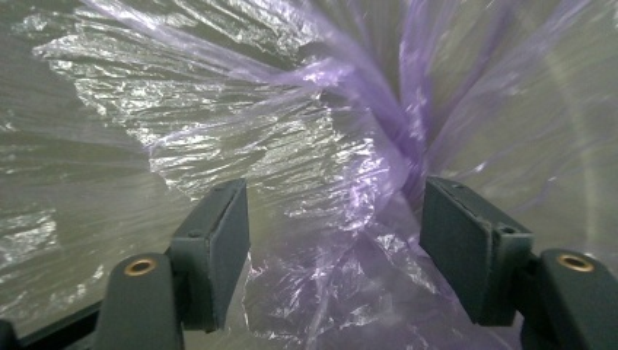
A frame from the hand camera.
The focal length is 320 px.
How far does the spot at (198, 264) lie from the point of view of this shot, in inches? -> Around 2.3 inches.
